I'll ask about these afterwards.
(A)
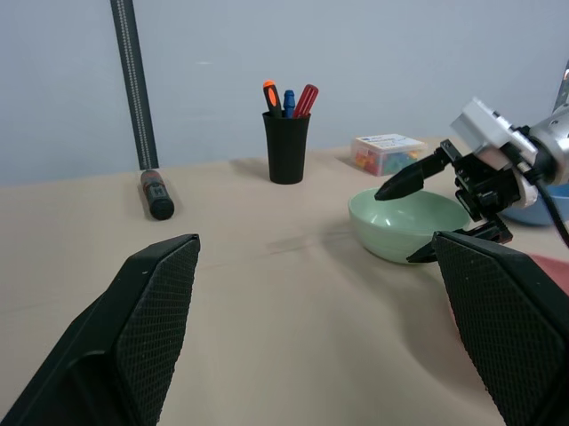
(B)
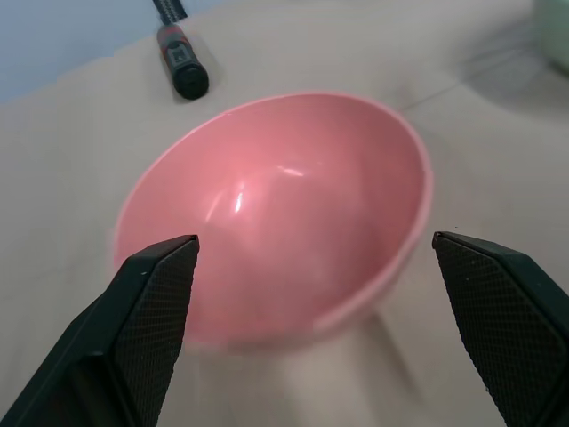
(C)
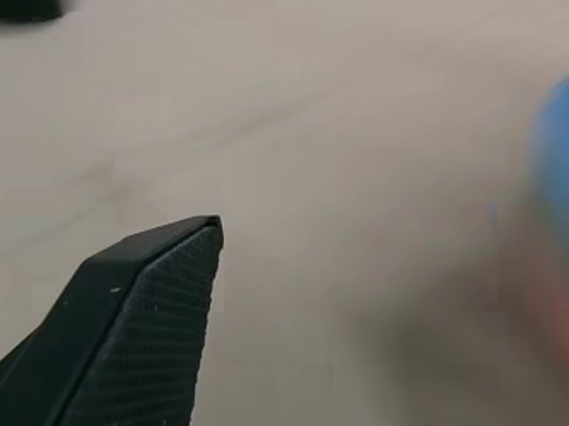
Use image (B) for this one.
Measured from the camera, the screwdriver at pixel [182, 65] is thirty-six centimetres away.
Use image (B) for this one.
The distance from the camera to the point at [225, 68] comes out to forty centimetres.
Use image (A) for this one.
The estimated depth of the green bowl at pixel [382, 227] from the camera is thirty-five centimetres.
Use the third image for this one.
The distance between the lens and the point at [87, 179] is thirty-three centimetres.
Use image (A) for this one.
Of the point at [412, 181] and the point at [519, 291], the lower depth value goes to the point at [519, 291].
